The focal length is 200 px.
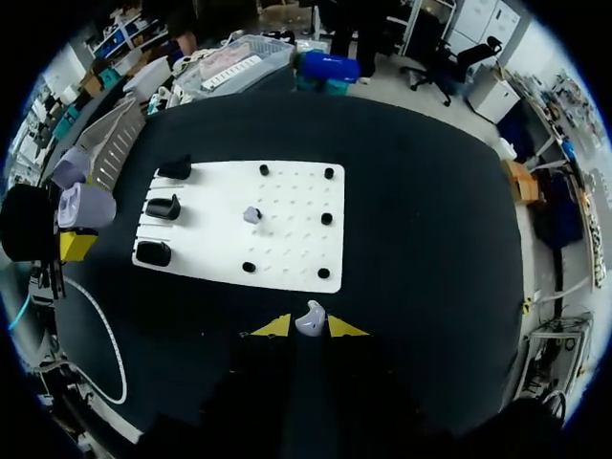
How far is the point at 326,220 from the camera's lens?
220 millimetres

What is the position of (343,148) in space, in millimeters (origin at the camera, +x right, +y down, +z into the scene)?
(47, -129, 262)

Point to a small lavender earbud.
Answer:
[310, 318]

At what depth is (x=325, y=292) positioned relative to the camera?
8.21 inches

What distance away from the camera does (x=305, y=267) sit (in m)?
0.214

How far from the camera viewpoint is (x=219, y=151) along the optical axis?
262 millimetres

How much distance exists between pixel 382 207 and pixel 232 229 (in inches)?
7.27

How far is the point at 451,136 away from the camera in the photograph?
28.2cm

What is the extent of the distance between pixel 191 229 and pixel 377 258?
230mm

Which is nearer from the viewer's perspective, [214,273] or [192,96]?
[214,273]

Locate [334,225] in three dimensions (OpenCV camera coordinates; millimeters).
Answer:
(27, -17, 225)

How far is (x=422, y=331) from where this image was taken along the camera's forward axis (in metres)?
0.204

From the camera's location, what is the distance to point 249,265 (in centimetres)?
20.7

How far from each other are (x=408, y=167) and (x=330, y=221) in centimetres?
15.4

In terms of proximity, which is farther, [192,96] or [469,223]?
[192,96]

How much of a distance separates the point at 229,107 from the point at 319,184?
243 millimetres

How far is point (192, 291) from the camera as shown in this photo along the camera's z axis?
213 millimetres
